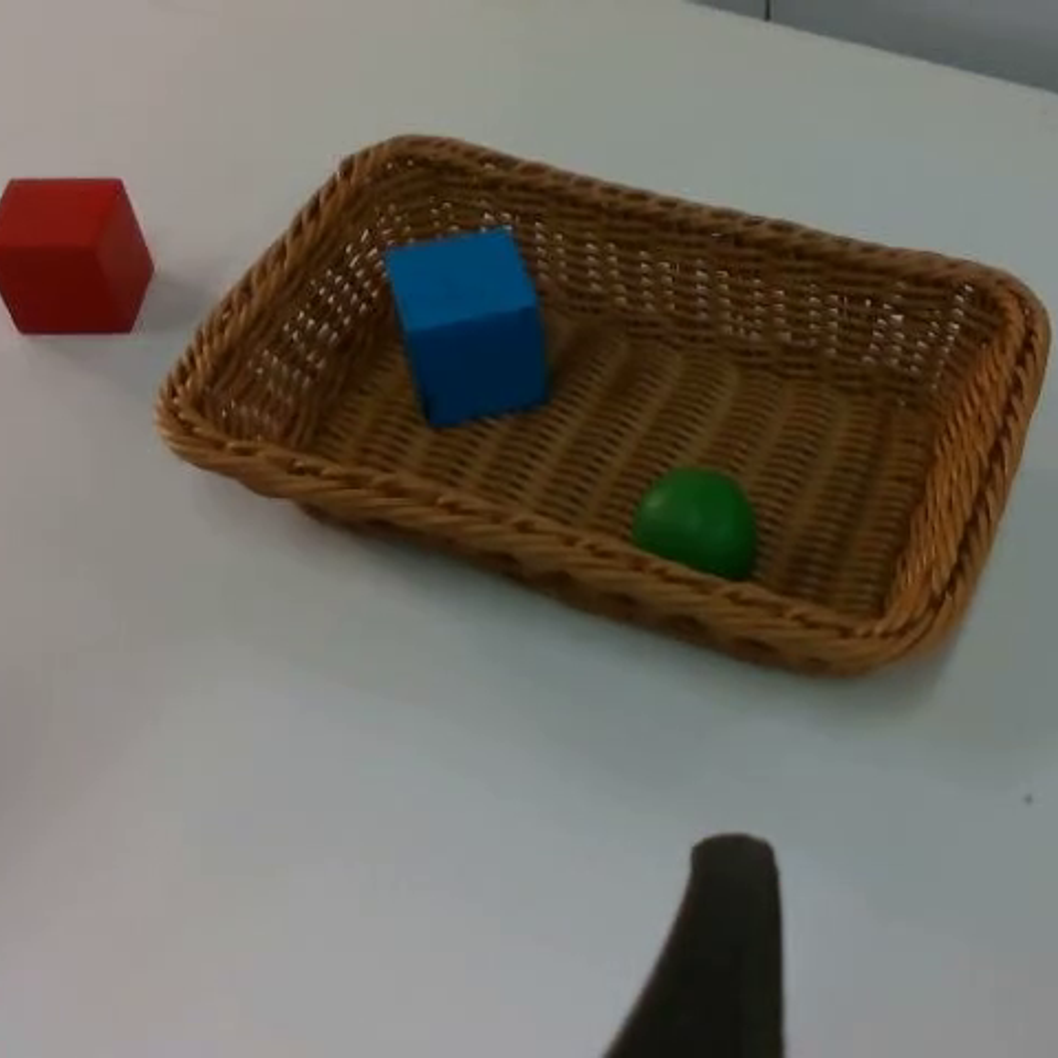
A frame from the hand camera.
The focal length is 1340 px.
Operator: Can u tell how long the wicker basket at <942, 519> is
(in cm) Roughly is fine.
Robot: about 30 cm
